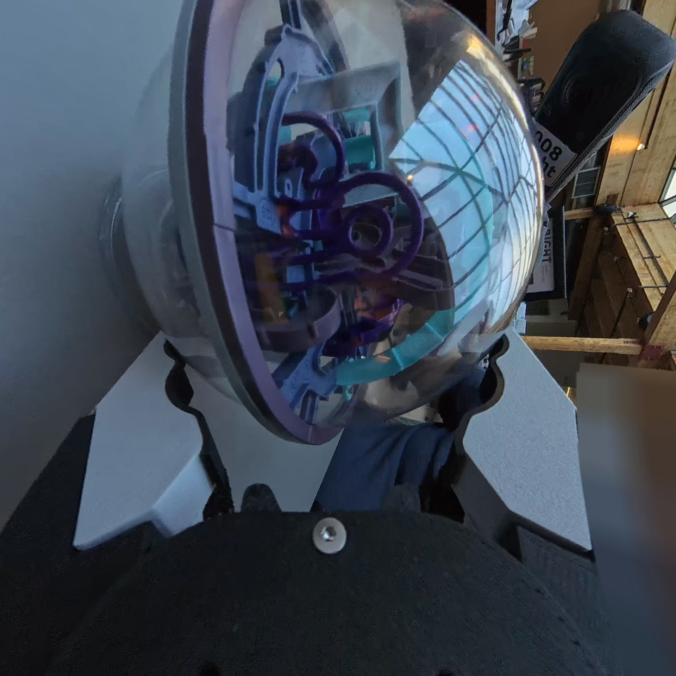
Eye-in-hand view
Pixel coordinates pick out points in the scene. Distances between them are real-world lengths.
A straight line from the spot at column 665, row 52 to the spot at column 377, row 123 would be 0.168 m long.
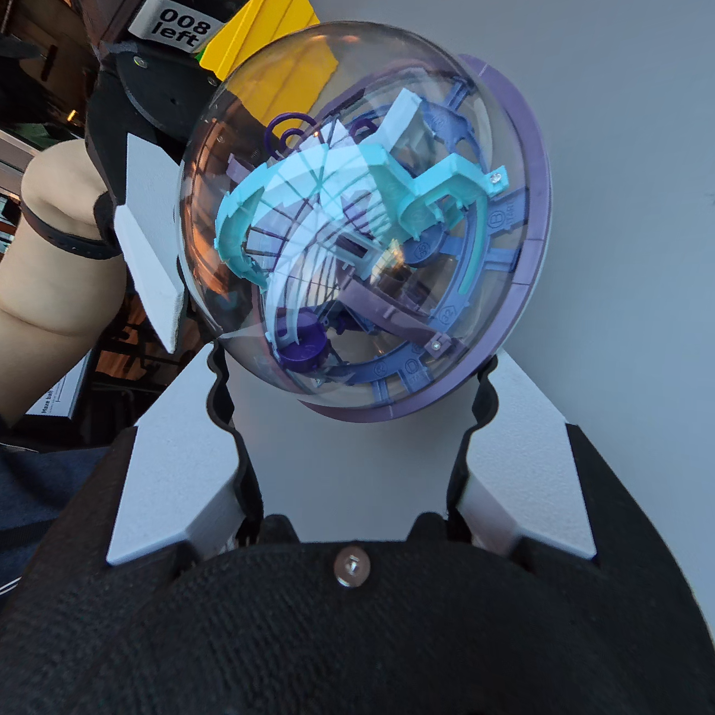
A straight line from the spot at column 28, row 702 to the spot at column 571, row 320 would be 0.213 m long.
